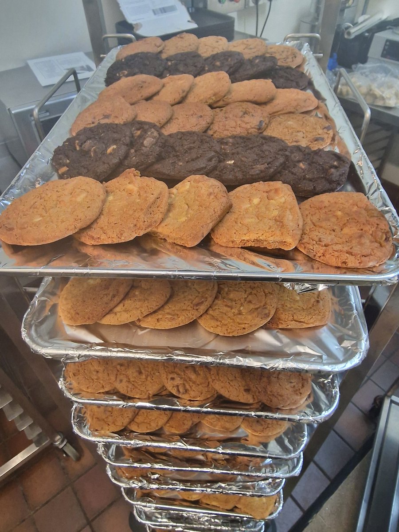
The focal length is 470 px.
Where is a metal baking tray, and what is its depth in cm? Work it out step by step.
Location: (200, 341)
Edges: (21, 333), (367, 343)
Size in the image = √((367 - 21)² + (343 - 333)²) = 346 px
Actual size ≈ 40.8 cm
Distance = focal length · actual size / size in the image = 470 · 40.8 / 346 = 55.4 cm
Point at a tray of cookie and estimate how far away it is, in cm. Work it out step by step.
Location: (200, 322)
Edges: (25, 317), (365, 328)
Size in the image = √((365 - 25)² + (328 - 317)²) = 340 px
Actual size ≈ 40.7 cm
Distance = focal length · actual size / size in the image = 470 · 40.7 / 340 = 56.3 cm
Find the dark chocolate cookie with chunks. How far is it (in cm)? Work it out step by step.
Location: (92, 151)
Edges: (55, 168), (131, 134)
Size in the image = √((131 - 55)² + (168 - 134)²) = 83 px
Actual size ≈ 10.5 cm
Distance = focal length · actual size / size in the image = 470 · 10.5 / 83 = 59.5 cm
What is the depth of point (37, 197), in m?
0.545
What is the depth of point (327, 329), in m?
0.568
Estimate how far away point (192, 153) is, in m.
0.589
